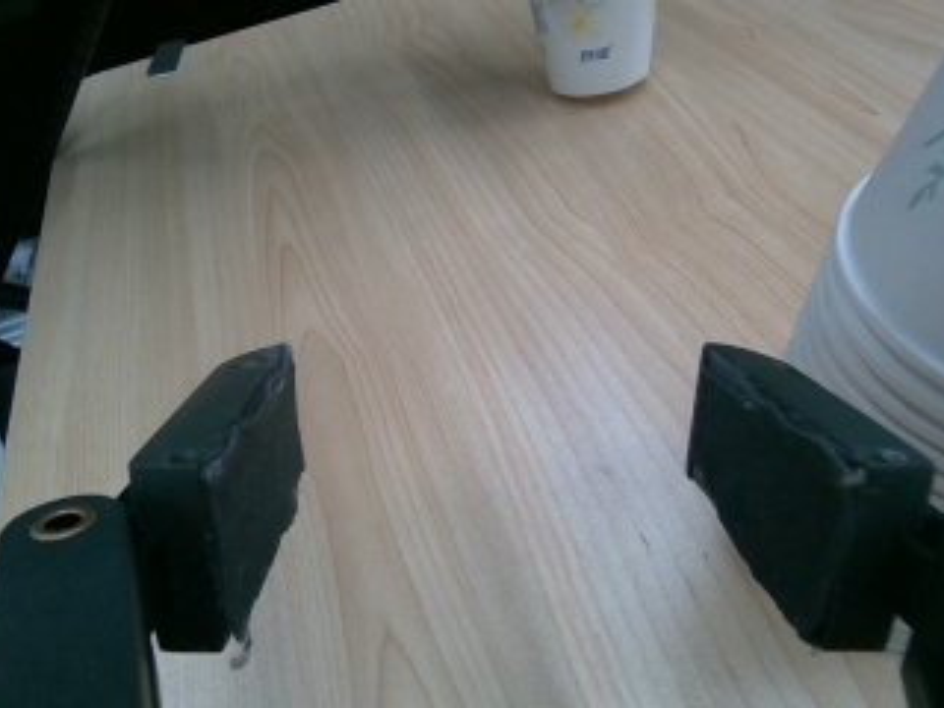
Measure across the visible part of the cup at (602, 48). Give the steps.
Actual size ≈ 5.4 cm
Opposite edges: (544, 48), (653, 48)
Size in pixels = 653 - 544 = 109 px
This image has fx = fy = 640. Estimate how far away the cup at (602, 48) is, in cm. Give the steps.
Depth = focal length × actual size / size in pixels = 640 × 5.4 / 109 = 31.7 cm
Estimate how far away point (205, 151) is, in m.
0.368
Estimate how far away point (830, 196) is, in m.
0.270
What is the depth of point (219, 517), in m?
0.070
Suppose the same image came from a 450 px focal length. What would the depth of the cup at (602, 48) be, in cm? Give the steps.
Depth = focal length × actual size / size in pixels = 450 × 5.4 / 109 = 22.3 cm
